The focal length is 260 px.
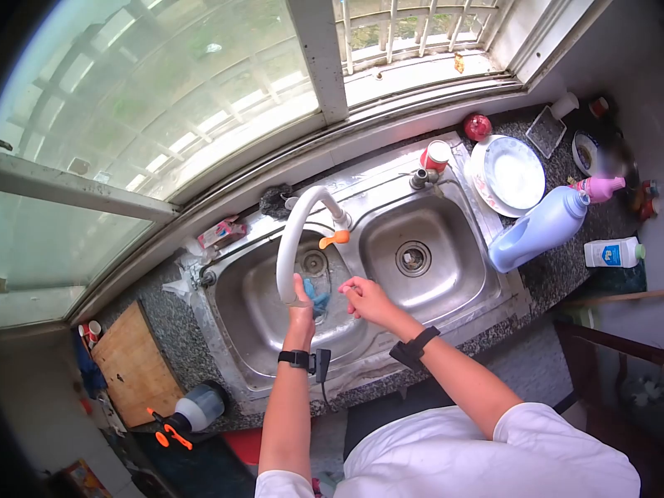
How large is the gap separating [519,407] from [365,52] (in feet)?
2.72

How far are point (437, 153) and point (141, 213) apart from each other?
0.66 meters

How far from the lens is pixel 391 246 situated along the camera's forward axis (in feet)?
2.50

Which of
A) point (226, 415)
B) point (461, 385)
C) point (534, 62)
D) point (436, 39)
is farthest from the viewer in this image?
point (226, 415)

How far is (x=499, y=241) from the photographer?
494mm

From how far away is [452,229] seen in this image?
684 mm

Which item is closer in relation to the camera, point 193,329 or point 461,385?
point 461,385

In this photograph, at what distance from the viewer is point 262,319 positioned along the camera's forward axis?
811 millimetres

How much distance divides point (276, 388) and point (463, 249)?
61.6 centimetres

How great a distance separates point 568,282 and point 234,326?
101.0 centimetres

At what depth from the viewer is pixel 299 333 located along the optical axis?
0.49 metres

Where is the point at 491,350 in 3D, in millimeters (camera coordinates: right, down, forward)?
(940, 613, 1218)

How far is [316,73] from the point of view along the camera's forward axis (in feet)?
1.15

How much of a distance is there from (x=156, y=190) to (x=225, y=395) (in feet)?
2.09

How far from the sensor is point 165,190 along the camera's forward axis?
613mm

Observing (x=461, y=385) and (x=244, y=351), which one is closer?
(x=461, y=385)

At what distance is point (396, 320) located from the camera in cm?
43.2

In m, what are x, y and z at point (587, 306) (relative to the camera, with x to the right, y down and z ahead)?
(1.431, 0.324, 0.863)

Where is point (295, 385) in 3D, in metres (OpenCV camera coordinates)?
(-0.070, 0.240, 0.404)

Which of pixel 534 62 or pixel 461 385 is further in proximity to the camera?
pixel 534 62

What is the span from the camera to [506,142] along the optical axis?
1.703 ft

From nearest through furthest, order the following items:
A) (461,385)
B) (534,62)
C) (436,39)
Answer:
(461,385) → (534,62) → (436,39)

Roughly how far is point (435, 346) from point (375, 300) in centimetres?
13.9
